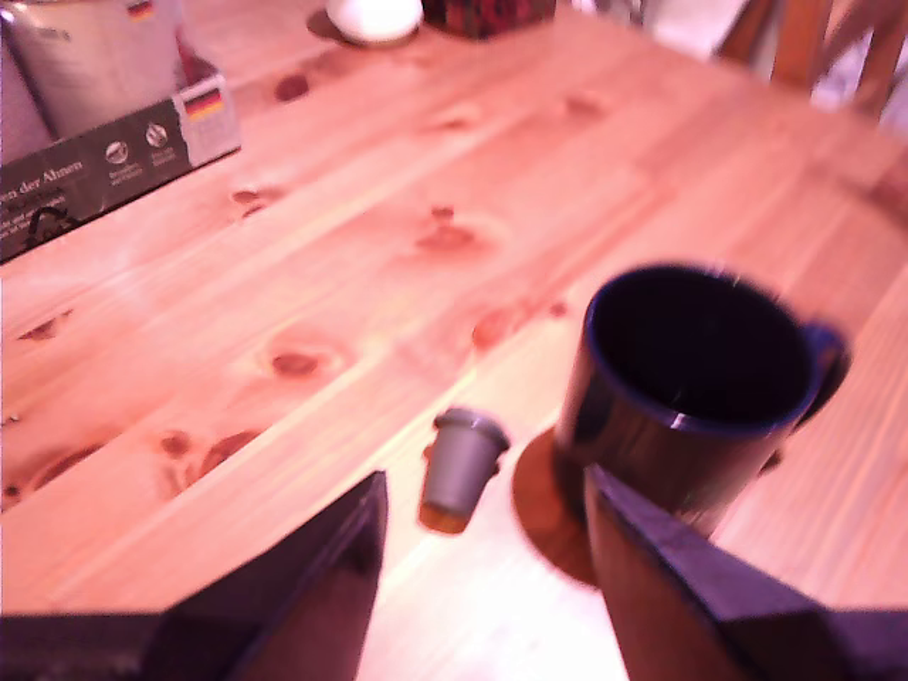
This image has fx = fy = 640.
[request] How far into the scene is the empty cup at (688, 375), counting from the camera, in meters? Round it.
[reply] The empty cup at (688, 375) sits about 0.29 m away.
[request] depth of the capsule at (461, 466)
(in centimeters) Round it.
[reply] Its depth is about 27 cm.
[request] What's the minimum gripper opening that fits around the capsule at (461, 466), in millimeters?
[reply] Probably around 29 mm.
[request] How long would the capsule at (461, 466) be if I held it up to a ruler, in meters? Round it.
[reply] I'd guess 0.05 m.
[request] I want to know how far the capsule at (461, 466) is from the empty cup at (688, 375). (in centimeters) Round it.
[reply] Around 11 cm.
